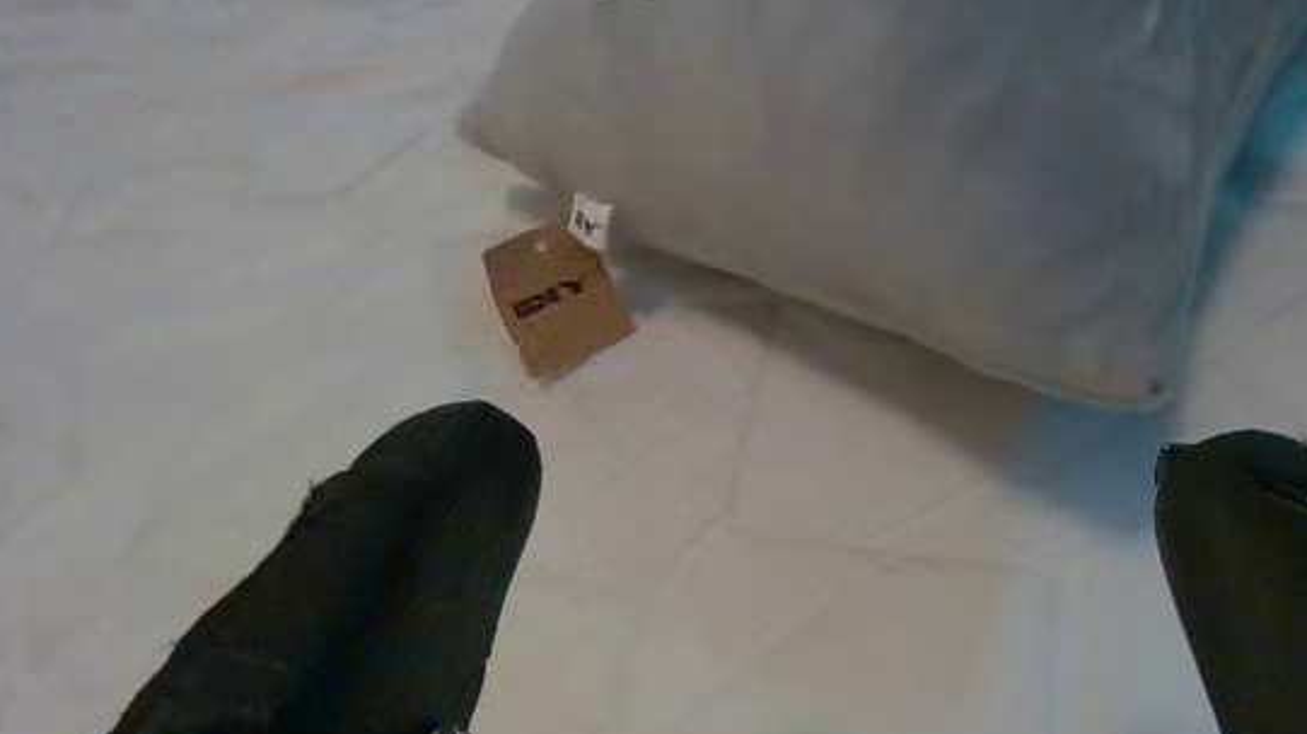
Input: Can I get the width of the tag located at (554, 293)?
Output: 3.8 cm
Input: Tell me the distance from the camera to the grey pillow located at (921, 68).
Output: 20.5 cm
